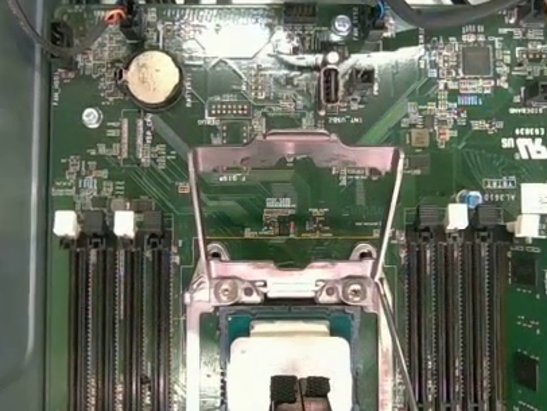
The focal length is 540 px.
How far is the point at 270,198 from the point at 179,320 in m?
0.056

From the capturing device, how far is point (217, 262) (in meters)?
0.197

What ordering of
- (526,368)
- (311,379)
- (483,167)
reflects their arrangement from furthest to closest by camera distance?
(483,167)
(526,368)
(311,379)

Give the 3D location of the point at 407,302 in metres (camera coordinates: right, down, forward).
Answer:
(0.049, 0.036, 0.198)

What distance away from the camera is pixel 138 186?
0.200 m

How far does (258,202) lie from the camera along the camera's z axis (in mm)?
200

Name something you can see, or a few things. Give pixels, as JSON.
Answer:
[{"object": "cpu cover", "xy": [293, 147]}]

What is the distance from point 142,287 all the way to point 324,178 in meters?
0.078

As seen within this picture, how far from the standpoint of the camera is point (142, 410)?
0.642 ft

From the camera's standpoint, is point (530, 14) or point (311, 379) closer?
point (311, 379)

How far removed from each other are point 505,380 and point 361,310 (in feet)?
0.185

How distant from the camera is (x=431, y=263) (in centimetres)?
19.8

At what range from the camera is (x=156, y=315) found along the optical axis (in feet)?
0.644

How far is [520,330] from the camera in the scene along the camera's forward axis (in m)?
0.185

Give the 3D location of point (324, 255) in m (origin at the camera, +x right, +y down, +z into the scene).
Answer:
(0.019, 0.018, 0.200)

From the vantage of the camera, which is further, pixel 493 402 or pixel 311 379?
pixel 493 402

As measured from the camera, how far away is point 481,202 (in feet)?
0.638

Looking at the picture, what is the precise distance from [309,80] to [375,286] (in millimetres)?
81
